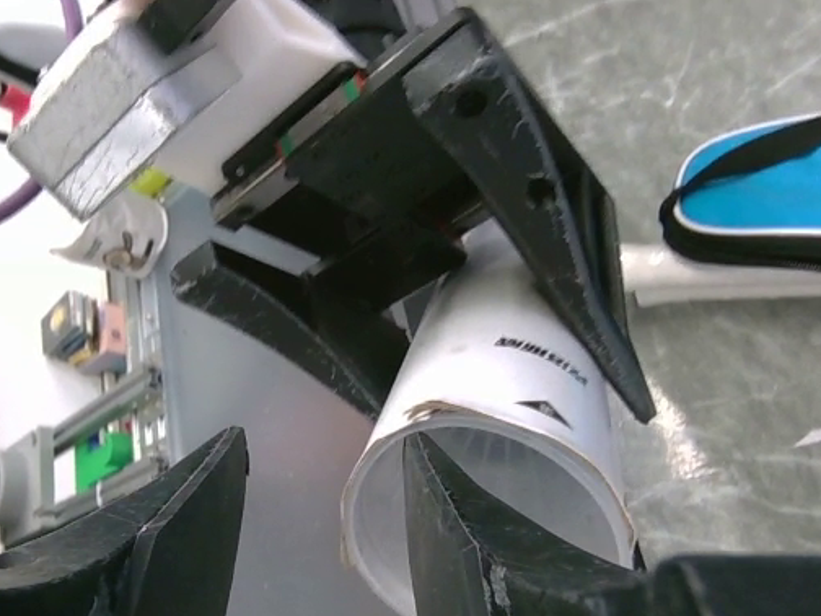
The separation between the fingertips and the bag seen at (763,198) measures 13 inches.
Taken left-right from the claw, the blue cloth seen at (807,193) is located 10 inches to the right.
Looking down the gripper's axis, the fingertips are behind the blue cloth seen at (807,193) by 8 inches.
